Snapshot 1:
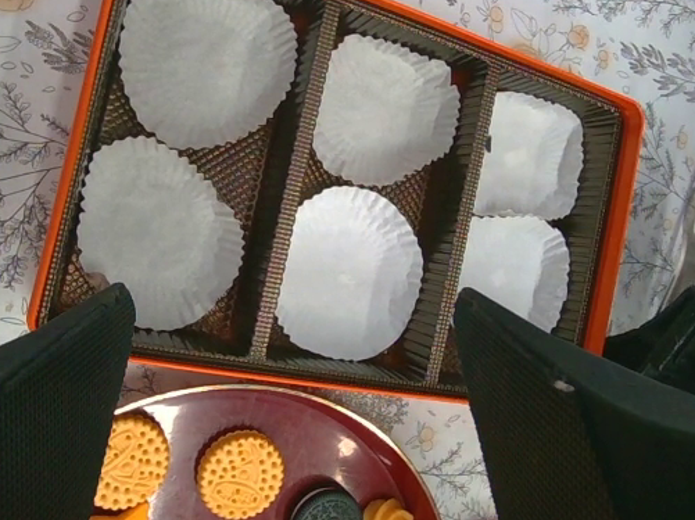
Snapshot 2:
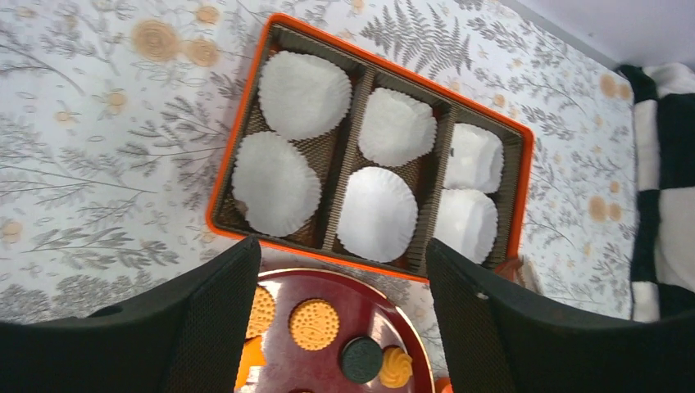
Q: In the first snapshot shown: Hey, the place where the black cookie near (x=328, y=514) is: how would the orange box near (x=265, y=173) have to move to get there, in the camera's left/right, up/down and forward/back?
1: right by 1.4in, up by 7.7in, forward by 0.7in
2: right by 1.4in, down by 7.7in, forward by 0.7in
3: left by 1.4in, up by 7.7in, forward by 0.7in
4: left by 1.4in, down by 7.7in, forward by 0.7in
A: 2: right by 1.4in, down by 7.7in, forward by 0.7in
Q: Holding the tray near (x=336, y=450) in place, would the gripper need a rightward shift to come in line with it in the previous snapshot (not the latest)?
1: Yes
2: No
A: 1: Yes
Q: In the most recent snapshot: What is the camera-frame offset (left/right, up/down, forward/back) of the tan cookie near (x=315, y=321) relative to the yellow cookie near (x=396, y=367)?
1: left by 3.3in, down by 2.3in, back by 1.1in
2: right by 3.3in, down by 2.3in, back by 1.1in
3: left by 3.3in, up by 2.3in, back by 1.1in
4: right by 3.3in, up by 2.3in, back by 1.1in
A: 3: left by 3.3in, up by 2.3in, back by 1.1in
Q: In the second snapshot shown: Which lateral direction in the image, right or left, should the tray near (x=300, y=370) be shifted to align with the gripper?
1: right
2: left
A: 1: right
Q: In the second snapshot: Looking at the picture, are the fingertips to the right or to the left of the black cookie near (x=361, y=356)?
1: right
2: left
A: 2: left
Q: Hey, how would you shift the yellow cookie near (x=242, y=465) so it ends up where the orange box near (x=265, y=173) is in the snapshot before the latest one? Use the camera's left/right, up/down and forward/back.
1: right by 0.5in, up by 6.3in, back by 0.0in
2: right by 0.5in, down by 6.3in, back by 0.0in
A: 1: right by 0.5in, up by 6.3in, back by 0.0in
